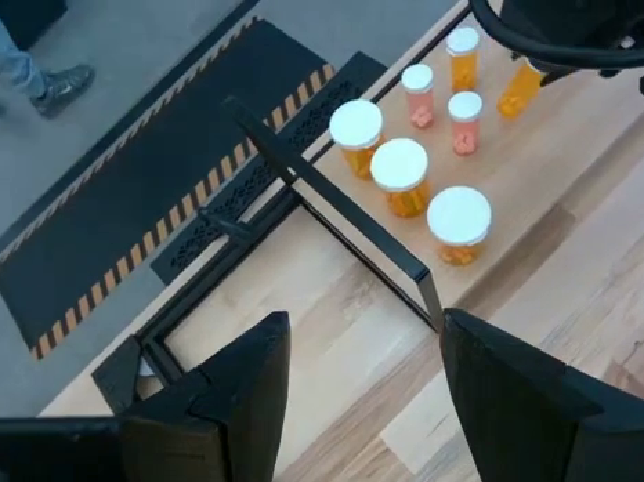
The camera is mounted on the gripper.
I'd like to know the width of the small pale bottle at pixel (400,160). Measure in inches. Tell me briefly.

About 1.6in across.

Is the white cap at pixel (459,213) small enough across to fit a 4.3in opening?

Yes.

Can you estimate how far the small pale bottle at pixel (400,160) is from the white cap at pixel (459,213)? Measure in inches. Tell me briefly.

About 2.6in, straight-line.

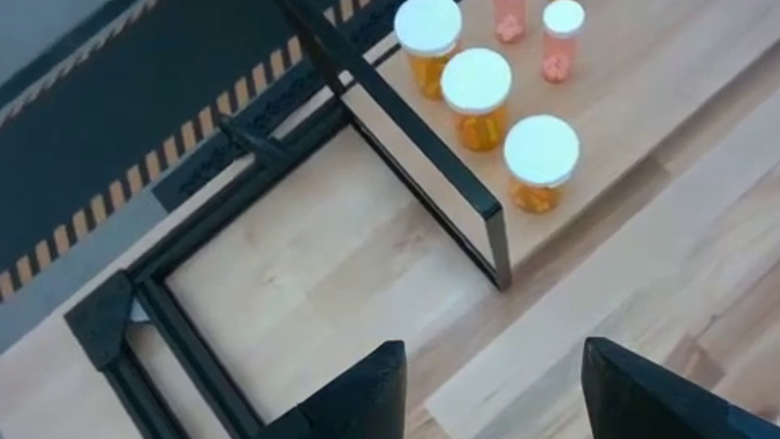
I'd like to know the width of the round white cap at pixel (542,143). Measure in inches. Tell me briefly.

About 1.8in across.

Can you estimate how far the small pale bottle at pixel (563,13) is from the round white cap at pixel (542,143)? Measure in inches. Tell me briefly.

About 3.8in, straight-line.

